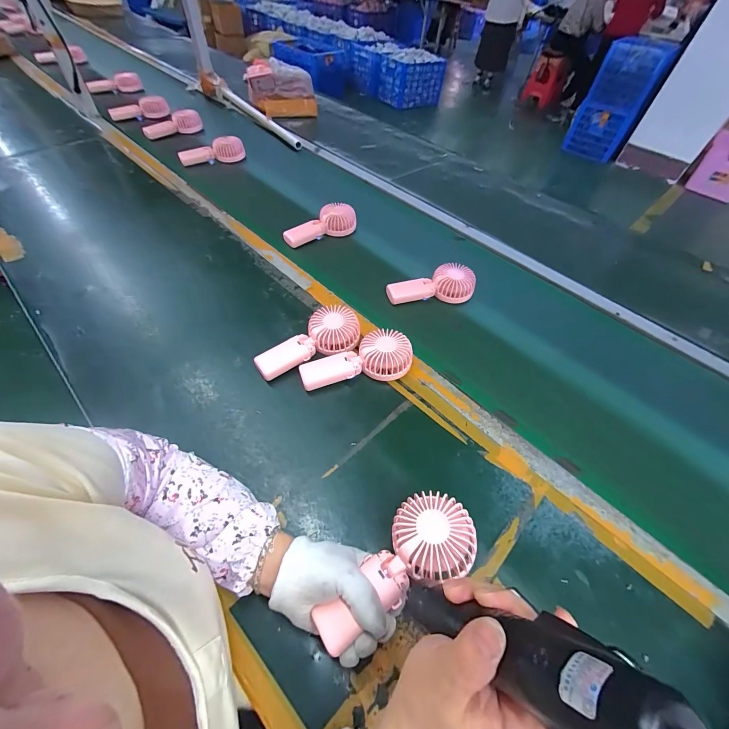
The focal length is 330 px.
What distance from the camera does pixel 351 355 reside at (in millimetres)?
530

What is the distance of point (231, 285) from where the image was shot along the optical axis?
639mm

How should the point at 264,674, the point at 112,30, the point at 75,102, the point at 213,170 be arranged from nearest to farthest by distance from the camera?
the point at 264,674 → the point at 213,170 → the point at 75,102 → the point at 112,30

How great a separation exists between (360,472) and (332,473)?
39mm

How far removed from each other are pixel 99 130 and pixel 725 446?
5.311 ft

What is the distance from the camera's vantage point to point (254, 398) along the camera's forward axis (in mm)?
500

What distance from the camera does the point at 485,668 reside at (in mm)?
172

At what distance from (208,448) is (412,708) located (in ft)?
1.181

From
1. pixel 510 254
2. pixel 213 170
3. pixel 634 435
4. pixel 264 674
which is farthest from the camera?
pixel 213 170

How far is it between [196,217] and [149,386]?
0.462m

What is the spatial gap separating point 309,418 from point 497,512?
0.288 metres

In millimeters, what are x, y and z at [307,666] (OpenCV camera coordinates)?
(-57, 301, 326)

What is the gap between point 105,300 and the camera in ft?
1.909

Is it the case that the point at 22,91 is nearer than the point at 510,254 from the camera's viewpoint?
No

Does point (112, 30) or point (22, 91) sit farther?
point (112, 30)

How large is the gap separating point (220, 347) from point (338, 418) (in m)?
0.239

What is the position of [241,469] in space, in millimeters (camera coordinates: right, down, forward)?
(-163, 139, 433)

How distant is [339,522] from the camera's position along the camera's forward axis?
0.405 metres

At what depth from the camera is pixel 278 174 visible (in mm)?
971

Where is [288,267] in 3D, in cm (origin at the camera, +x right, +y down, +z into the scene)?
(-16.0, -20.5, 69.0)

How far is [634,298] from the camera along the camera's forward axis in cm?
74.6

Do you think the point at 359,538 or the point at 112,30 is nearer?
the point at 359,538

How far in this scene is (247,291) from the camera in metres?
0.632
